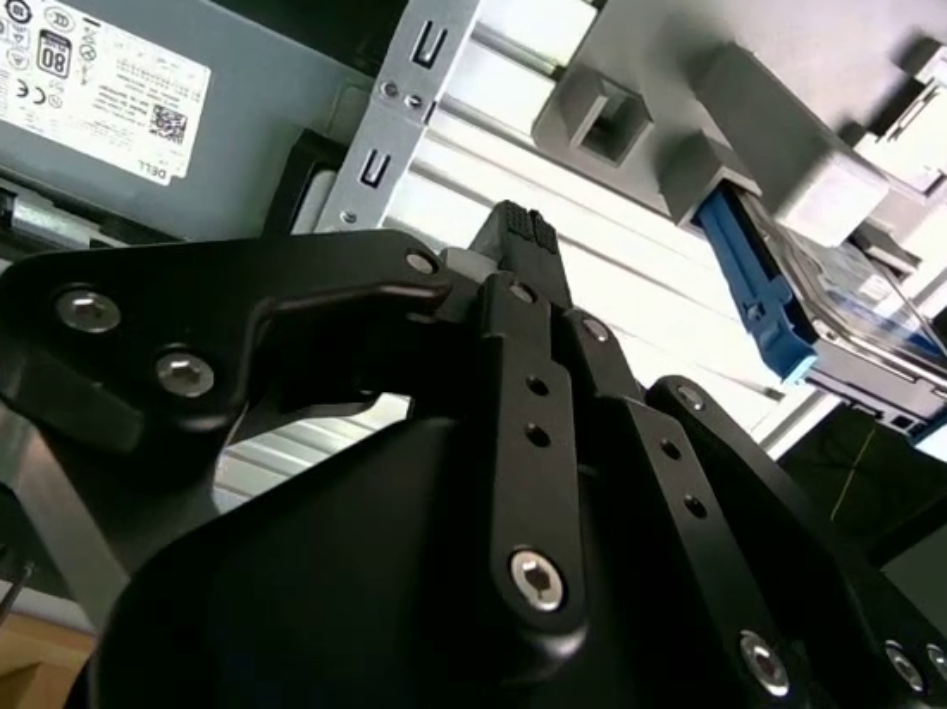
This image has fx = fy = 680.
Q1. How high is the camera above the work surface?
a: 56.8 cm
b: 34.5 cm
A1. b: 34.5 cm

